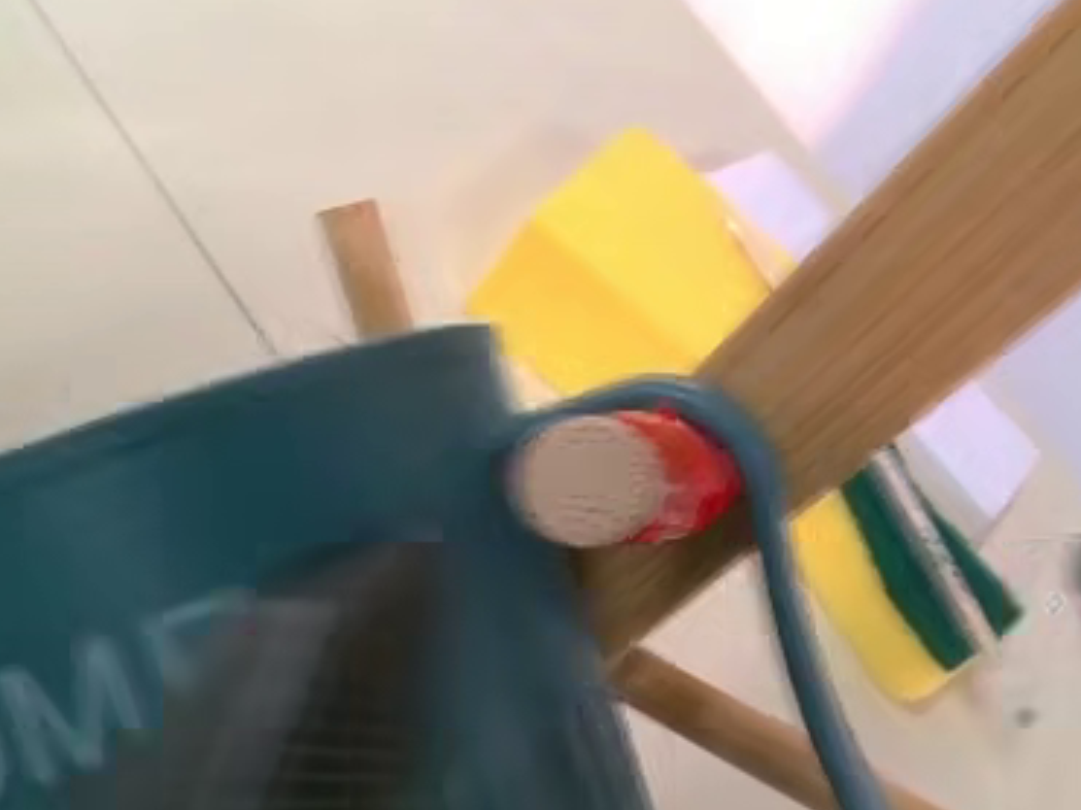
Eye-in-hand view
will need to grip the red-tipped peg, how wide is it 1.3 cm.
Compute the depth of the red-tipped peg in camera coordinates. 10.8 cm.
